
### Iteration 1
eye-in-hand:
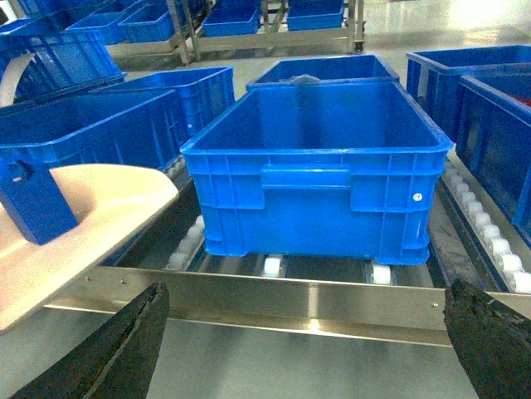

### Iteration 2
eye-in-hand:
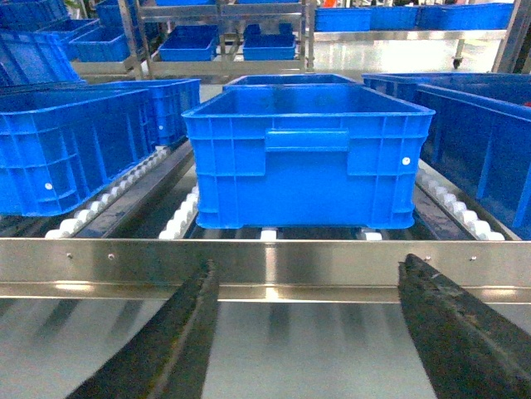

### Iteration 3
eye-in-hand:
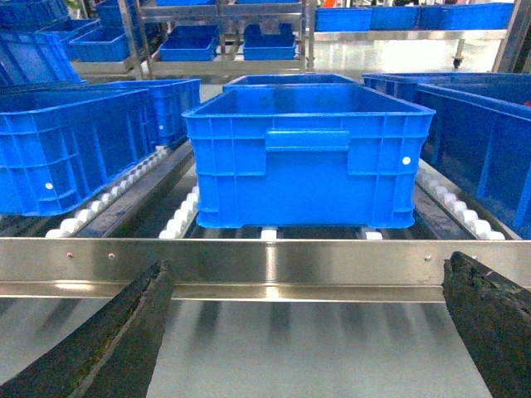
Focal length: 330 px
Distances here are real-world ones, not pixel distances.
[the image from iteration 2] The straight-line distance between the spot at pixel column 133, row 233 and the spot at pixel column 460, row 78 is 810 mm.
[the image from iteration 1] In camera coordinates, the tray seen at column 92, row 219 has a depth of 353 mm.
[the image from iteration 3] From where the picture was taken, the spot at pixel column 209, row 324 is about 763 mm away.
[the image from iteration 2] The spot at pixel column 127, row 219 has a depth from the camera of 490 mm.
